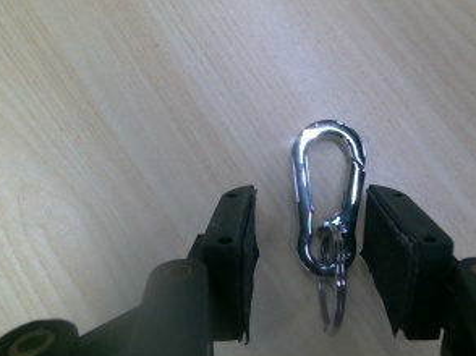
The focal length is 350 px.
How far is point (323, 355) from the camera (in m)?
0.117
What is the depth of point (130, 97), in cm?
11.9
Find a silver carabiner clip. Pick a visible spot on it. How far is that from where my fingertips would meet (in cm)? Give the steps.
Where the fingertips would meet: at (307, 212), depth ≈ 11.2 cm
Silver carabiner clip: at (329, 266), depth ≈ 11.6 cm
Ahead = object depth - fingertip depth = 11.6 - 11.2 = 0.4 cm
Right of the fingertips ≈ 0.8 cm
Down from the fingertips ≈ 1.8 cm
Total distance = √(ahead² + right² + down²) = √(0.4² + 0.8² + 1.8²) = 2.0 cm
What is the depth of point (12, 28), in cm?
12.0
